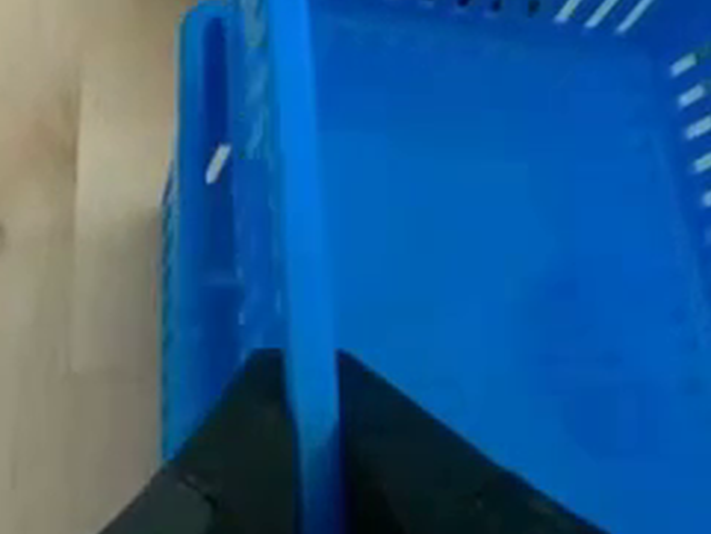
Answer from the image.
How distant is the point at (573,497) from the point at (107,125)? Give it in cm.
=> 13.2
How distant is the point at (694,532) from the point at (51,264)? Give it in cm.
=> 13.4
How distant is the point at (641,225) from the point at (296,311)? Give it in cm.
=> 11.4
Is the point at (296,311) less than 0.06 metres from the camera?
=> No
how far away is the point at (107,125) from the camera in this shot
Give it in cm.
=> 22.3
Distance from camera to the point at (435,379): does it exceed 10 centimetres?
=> Yes
